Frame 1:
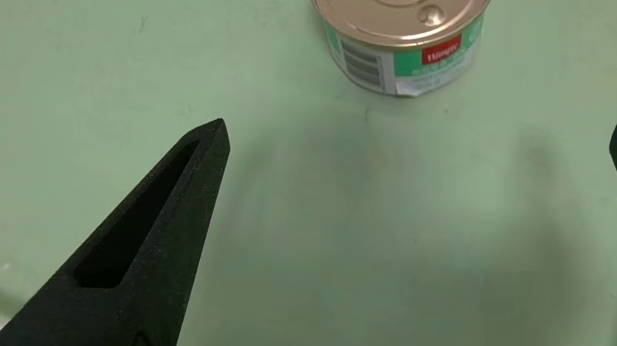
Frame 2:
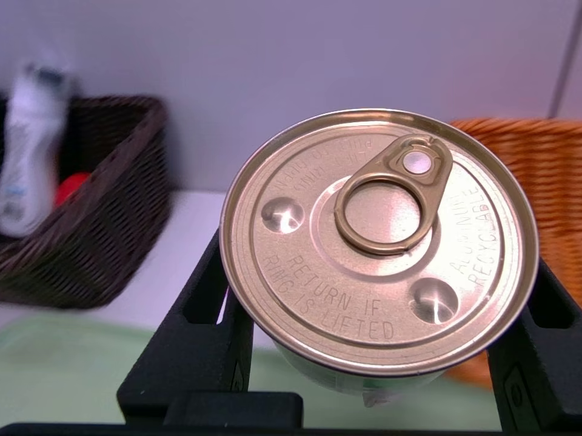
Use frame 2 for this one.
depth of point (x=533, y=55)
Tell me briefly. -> Somewhere near 0.240 meters.
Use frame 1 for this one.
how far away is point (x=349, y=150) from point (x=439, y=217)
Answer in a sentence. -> I'd say 0.042 meters.
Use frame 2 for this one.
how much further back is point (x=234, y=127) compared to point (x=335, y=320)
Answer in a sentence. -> Point (x=234, y=127) sits 0.283 meters further back.
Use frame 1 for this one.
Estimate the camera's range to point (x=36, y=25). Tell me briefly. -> 0.245 meters.
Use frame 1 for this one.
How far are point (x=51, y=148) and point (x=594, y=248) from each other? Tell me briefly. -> Straight line: 0.209 meters.
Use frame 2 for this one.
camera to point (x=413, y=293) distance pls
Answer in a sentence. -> I'd say 0.077 meters.
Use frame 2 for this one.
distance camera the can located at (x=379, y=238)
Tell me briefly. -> Estimated at 0.083 meters.
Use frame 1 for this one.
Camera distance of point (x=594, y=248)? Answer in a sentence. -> That's 0.158 meters.
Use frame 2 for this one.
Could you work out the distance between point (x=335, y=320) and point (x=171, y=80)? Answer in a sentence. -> I'd say 0.322 meters.
